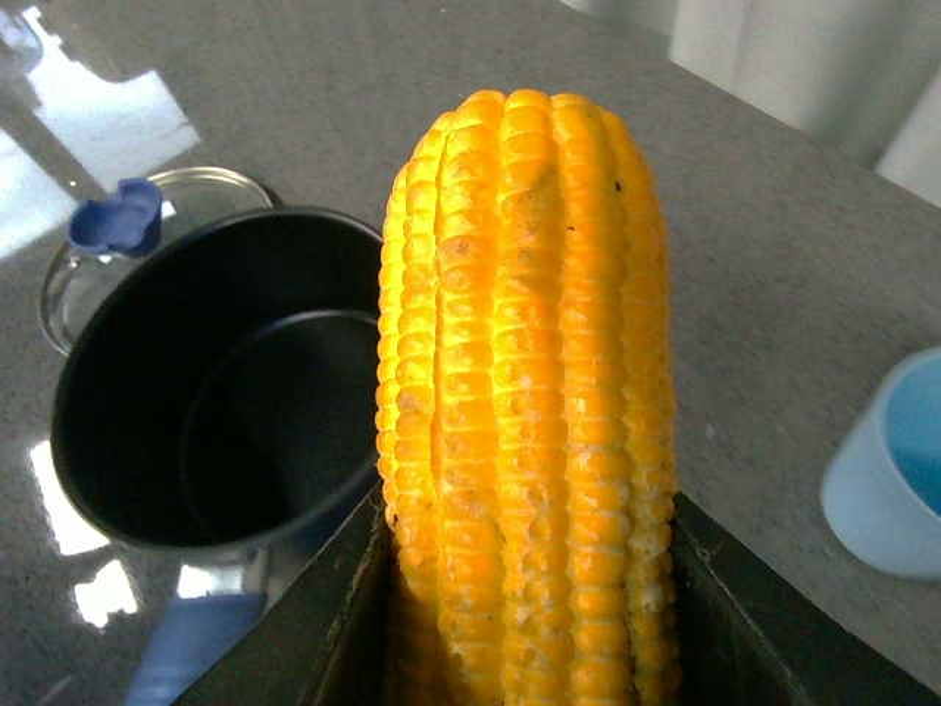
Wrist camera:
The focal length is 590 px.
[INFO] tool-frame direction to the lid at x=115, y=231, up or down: down
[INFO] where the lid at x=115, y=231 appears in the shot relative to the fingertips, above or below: above
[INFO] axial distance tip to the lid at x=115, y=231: 26.2 cm
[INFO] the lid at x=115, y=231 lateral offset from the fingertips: 22.1 cm left
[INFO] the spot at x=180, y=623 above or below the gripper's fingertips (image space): below
